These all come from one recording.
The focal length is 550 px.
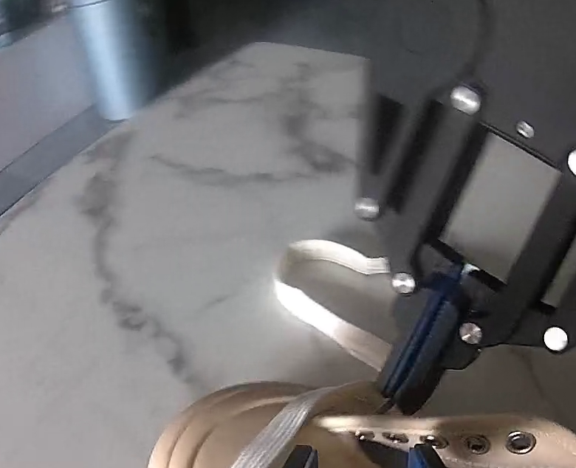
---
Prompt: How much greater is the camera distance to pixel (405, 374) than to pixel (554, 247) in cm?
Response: Just about 4.3 centimeters.

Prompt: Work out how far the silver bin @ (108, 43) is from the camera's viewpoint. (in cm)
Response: The silver bin @ (108, 43) sits about 129.0 centimeters away.

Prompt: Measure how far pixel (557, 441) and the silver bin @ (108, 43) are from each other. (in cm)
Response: Around 138.4 centimeters, point to point.

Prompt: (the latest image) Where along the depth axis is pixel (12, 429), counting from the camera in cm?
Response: Maybe 27.5 centimeters.

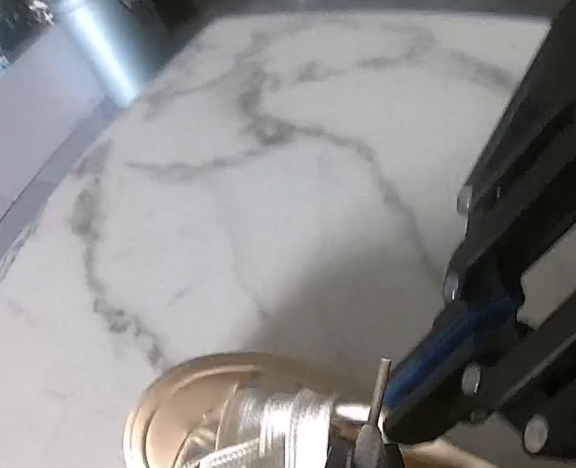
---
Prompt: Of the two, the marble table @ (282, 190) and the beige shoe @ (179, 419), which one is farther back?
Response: My answer is the marble table.

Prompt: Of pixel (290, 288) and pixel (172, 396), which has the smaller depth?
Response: That's pixel (172, 396).

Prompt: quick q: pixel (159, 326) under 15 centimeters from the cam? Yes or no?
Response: No.

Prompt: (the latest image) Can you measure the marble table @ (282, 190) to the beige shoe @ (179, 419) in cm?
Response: Around 20.6 centimeters, point to point.

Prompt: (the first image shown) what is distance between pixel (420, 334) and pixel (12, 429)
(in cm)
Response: Looks like 24.1 centimeters.

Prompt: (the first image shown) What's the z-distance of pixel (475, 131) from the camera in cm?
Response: It's 15.0 centimeters away.

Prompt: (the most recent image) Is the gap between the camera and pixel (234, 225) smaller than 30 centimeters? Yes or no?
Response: No.

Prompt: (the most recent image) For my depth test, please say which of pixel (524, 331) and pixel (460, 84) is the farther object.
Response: It's pixel (460, 84).

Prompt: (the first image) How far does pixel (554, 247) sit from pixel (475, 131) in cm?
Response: They're about 4.0 centimeters apart.

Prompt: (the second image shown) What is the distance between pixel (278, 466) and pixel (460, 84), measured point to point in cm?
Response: 34.3 centimeters

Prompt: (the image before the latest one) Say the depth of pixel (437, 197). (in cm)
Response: About 15.9 centimeters.

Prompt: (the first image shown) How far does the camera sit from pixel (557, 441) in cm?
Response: That's 13.8 centimeters.

